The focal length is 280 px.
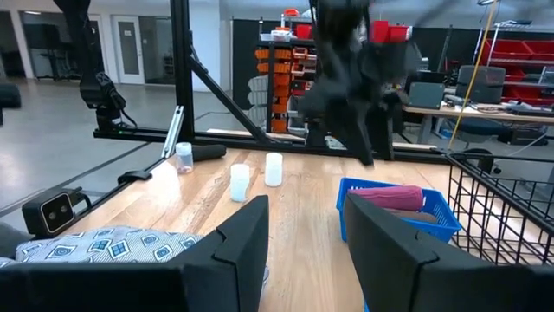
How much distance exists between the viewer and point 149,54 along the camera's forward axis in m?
4.652

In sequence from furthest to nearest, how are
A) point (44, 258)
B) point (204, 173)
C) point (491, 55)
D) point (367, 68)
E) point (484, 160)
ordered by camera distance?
1. point (491, 55)
2. point (484, 160)
3. point (204, 173)
4. point (367, 68)
5. point (44, 258)

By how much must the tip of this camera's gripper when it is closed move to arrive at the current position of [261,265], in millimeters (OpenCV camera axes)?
(-16, 15, -22)

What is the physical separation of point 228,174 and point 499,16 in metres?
4.579

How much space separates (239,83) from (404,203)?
3980 millimetres

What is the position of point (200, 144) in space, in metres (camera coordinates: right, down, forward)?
(-0.226, -0.038, 0.787)

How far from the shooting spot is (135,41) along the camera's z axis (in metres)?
4.566

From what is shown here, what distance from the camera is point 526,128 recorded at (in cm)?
307.3

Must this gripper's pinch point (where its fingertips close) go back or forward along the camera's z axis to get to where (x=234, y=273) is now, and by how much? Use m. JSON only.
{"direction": "back", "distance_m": 0.051}

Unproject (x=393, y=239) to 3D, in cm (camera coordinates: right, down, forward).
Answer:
(2.8, 2.0, 6.9)

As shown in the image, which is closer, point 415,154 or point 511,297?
point 511,297

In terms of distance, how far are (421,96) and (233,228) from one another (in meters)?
2.363

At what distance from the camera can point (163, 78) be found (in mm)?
4784

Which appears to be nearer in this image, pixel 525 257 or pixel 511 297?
pixel 511 297

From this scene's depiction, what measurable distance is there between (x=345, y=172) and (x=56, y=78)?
5568mm

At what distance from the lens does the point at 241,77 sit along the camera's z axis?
4110mm

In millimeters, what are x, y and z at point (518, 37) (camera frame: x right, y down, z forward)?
(3002, -1510, 3484)

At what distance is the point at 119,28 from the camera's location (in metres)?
4.485

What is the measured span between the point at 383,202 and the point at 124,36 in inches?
210.13

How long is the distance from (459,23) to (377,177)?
13.422 feet

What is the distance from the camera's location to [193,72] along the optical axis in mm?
818

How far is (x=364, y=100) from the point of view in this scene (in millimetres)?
335

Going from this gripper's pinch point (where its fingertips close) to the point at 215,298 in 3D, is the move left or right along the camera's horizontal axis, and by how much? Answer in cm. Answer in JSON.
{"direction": "left", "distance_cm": 2.1}

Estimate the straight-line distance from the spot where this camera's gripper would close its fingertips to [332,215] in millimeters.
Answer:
379

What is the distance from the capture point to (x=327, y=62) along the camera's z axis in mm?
340

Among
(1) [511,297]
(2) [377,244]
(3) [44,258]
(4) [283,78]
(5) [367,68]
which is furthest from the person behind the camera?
(4) [283,78]

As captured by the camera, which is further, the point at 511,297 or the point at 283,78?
the point at 283,78
